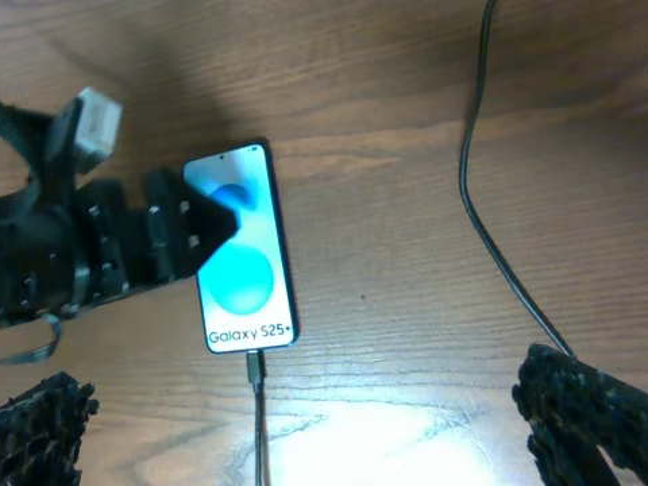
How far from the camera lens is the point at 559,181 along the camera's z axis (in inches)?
11.95

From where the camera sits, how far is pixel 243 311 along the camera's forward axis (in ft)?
1.09

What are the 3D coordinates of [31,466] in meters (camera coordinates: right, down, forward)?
(-0.054, 0.041, 0.075)

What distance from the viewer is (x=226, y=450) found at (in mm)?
341

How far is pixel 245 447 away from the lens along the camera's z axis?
0.34m

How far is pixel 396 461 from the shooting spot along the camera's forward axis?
31.7 cm

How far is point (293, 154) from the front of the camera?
339 mm

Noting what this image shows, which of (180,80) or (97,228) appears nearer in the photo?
(97,228)

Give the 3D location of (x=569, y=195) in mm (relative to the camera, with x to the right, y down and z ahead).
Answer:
(160, -32, 302)

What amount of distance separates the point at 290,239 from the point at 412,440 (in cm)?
16.8

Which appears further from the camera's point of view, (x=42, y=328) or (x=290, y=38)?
(x=42, y=328)

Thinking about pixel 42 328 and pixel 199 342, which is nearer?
pixel 199 342

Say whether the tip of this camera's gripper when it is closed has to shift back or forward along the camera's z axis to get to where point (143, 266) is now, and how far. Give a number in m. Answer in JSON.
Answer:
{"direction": "forward", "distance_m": 0.140}

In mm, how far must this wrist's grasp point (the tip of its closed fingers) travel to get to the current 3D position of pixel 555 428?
53

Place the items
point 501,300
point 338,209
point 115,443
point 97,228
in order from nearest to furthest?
point 97,228 → point 501,300 → point 338,209 → point 115,443

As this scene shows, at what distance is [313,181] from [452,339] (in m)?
0.15

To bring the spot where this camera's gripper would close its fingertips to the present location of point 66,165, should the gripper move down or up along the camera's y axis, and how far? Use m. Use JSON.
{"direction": "up", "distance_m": 0.079}

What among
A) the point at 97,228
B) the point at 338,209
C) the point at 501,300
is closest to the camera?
the point at 97,228

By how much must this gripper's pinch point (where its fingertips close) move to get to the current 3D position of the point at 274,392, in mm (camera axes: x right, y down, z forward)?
(-29, 80, 241)

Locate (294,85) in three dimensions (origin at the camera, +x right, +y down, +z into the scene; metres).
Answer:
(-0.023, -0.123, 0.341)

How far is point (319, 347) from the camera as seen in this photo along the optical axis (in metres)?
0.33

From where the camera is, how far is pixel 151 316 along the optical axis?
357 mm

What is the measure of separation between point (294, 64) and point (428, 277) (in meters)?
0.19

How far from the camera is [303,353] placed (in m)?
0.33

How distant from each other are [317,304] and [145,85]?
0.24 metres

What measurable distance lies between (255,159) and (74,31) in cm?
22.7
